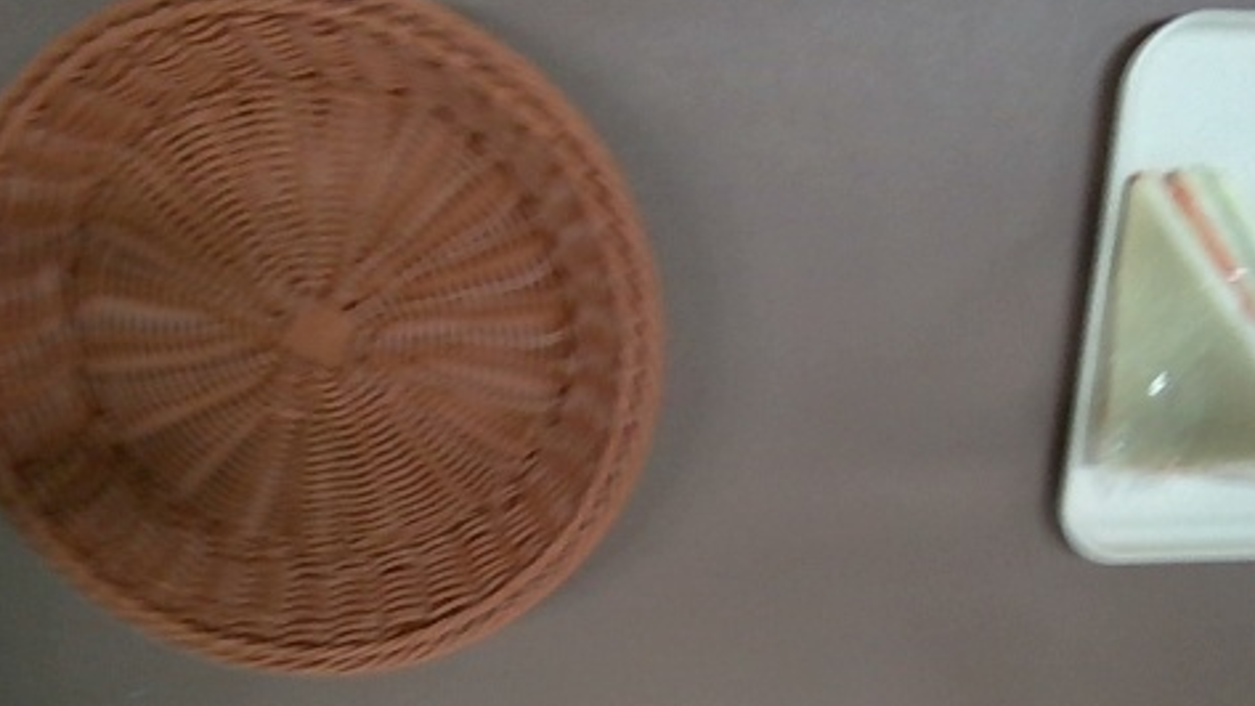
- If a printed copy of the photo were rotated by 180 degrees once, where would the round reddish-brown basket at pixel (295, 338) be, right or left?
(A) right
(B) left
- A
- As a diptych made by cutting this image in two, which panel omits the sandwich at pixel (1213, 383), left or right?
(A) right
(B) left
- B
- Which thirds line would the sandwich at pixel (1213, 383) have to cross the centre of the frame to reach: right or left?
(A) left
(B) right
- A
